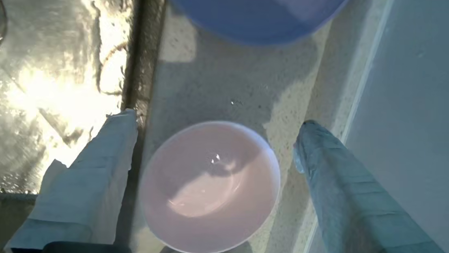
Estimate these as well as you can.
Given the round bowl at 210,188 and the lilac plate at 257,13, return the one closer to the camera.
The lilac plate.

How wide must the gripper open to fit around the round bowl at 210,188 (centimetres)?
~12.7 centimetres.

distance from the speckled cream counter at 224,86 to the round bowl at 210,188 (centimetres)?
~10.2 centimetres.

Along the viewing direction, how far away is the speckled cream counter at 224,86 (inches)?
~9.6 inches.

